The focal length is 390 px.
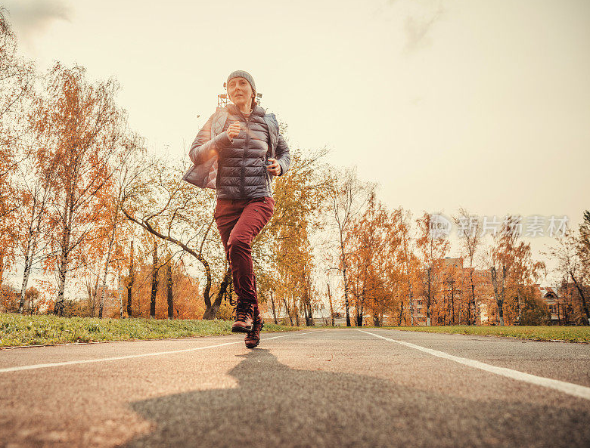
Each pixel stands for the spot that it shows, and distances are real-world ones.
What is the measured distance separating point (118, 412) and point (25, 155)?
2093cm

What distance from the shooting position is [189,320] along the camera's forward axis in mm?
18358

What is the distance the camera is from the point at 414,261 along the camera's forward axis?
37319 mm

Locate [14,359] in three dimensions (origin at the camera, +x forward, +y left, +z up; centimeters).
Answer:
(303, 220, -106)

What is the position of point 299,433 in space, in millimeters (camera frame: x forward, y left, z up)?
(1048, -13, -569)

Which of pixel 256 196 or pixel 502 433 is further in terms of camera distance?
pixel 256 196

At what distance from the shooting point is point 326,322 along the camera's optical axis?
182ft

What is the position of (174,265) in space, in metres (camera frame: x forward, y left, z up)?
(24.52, 7.66, -2.64)

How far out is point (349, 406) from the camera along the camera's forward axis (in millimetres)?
1368

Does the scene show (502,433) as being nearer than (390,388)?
Yes

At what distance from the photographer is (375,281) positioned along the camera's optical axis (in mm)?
35490

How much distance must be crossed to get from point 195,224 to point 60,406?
74.6ft

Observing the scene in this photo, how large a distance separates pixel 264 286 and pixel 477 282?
35.7m

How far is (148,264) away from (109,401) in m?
25.5

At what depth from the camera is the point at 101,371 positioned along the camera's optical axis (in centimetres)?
228

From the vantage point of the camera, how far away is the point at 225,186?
453 cm

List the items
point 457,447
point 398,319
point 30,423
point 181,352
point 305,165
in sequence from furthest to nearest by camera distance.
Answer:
point 398,319 > point 305,165 > point 181,352 > point 30,423 > point 457,447

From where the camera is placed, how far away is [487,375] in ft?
6.74

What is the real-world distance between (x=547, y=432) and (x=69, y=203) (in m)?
20.9

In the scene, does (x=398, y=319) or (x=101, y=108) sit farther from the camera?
(x=398, y=319)

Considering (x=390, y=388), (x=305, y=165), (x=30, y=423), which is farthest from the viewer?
(x=305, y=165)

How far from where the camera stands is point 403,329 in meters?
24.2

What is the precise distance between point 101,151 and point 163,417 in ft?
70.8
